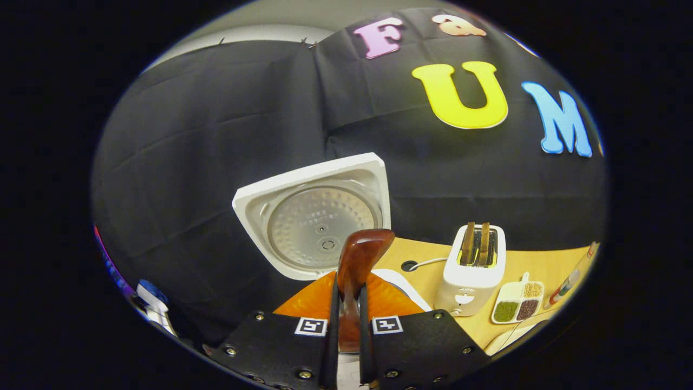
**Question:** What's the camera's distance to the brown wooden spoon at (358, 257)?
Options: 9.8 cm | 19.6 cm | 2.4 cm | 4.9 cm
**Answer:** 9.8 cm

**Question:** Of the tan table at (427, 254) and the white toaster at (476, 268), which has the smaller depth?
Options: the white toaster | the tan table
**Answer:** the white toaster

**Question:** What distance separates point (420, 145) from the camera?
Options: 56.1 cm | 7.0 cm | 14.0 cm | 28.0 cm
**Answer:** 56.1 cm

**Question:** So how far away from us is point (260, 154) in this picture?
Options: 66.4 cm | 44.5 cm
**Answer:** 66.4 cm

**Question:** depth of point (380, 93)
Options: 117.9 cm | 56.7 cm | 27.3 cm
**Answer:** 56.7 cm

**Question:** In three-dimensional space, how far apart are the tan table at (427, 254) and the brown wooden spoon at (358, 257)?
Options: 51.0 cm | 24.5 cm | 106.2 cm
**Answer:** 51.0 cm

